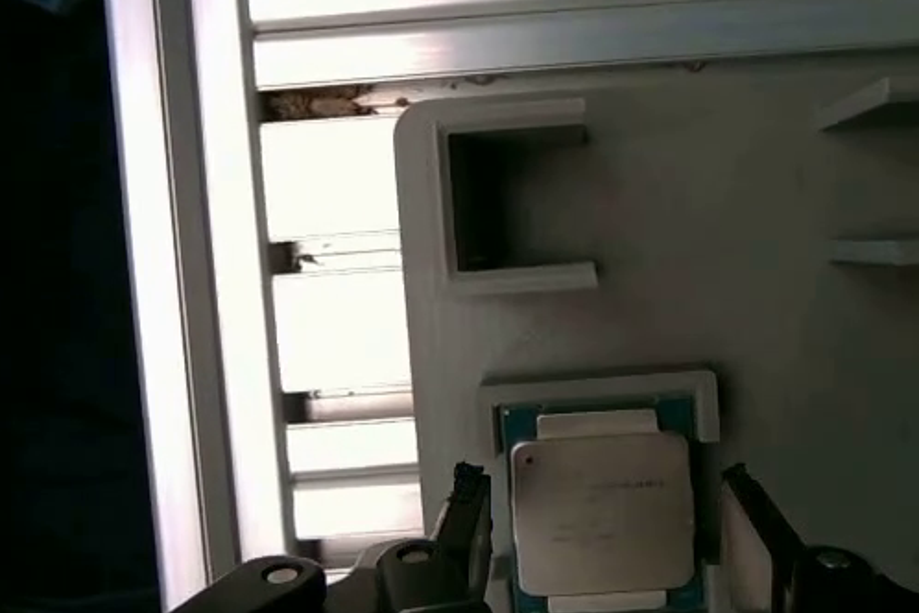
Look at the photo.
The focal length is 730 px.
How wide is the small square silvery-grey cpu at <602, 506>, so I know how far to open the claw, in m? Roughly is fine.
The breadth of the small square silvery-grey cpu at <602, 506> is about 0.04 metres.
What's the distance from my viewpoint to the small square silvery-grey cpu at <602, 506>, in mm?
The distance between the lens and the small square silvery-grey cpu at <602, 506> is 173 millimetres.
